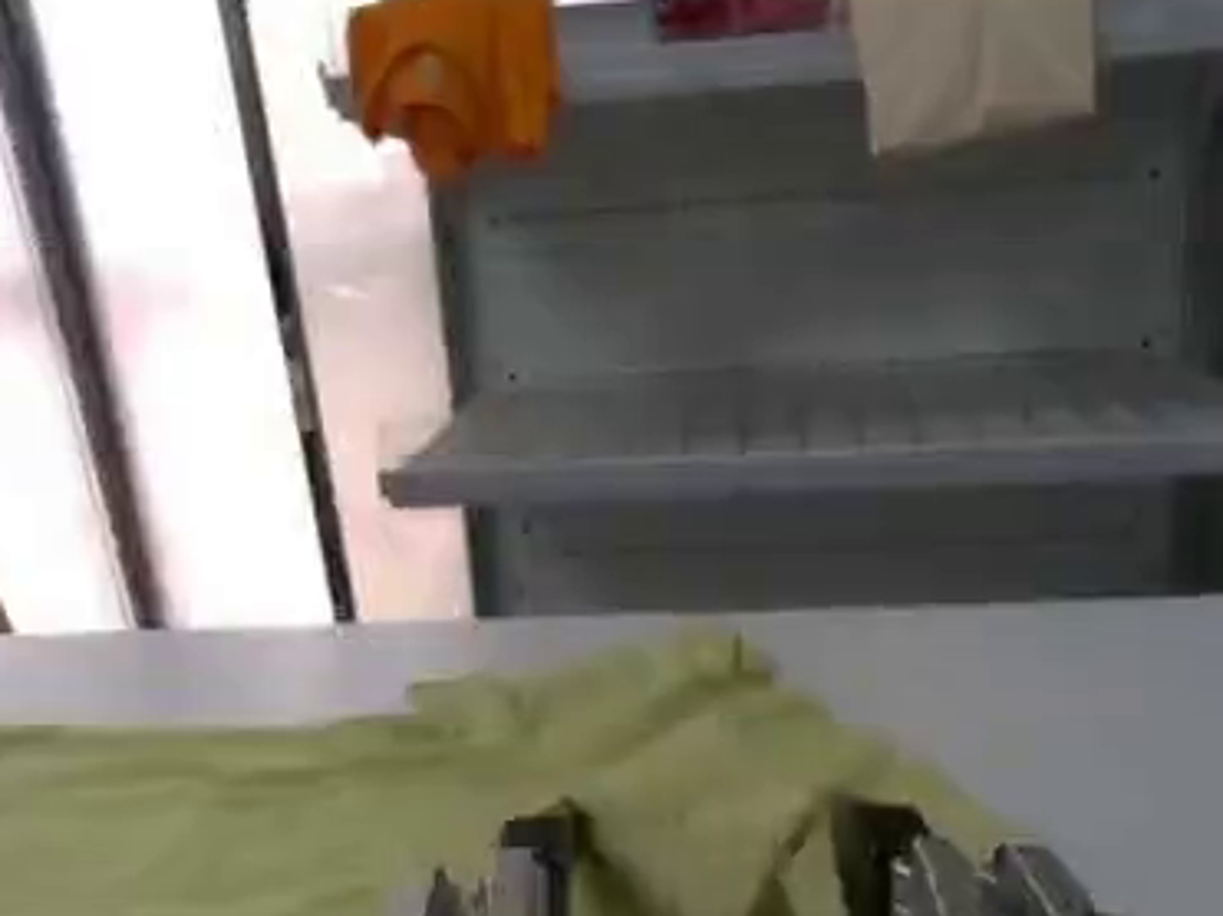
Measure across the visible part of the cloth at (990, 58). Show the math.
True size: about 19.3 cm
Edge pixels: (862, 66), (1096, 53)
Apparent size = sqrt((1096 - 862)^2 + (66 - 53)^2) = 234 px
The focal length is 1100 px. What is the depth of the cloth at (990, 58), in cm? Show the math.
Distance from the camera = focal length * true size / apparent size = 1100 * 19.3 / 234 = 90.7 cm
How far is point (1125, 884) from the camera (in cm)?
31.4
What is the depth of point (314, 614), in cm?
184.7
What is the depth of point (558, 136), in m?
1.30
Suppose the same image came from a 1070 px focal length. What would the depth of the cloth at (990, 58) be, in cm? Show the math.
Distance from the camera = focal length * true size / apparent size = 1070 * 19.3 / 234 = 88.3 cm
